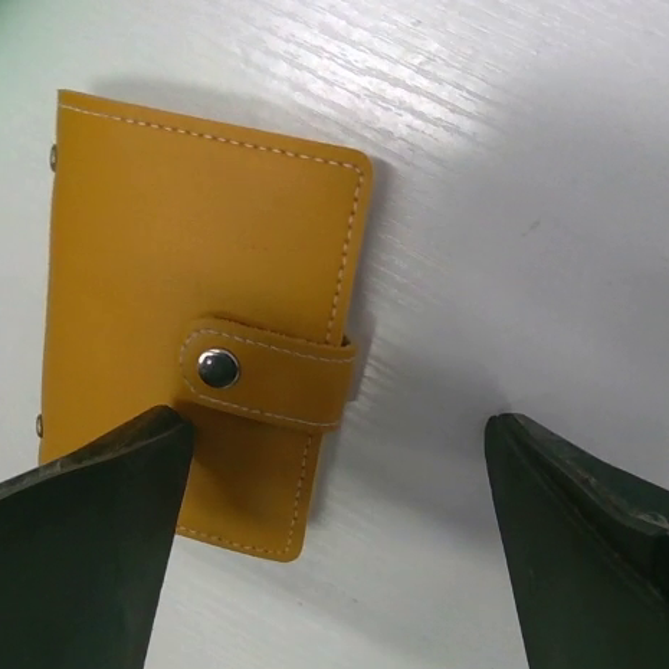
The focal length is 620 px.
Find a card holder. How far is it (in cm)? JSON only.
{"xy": [189, 272], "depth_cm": 14.0}
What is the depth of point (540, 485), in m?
0.109
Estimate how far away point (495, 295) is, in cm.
14.3
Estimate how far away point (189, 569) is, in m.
0.185
